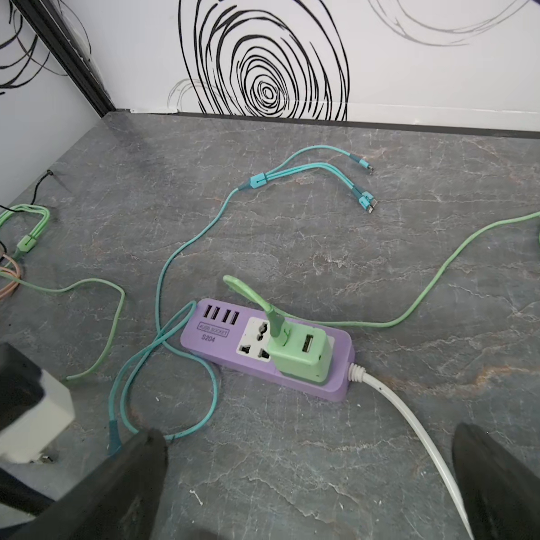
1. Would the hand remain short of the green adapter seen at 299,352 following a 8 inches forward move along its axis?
No.
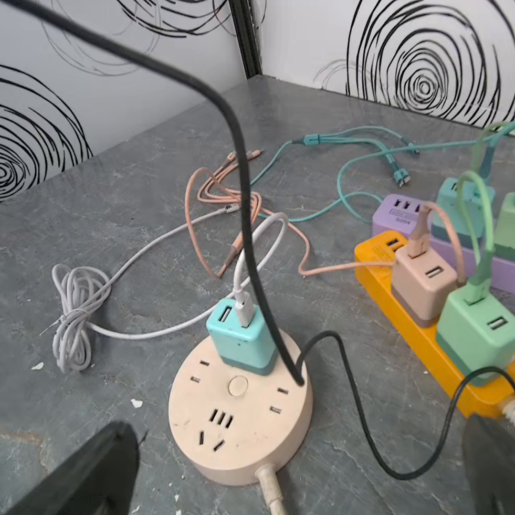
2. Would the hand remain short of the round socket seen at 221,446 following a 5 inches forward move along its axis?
No.
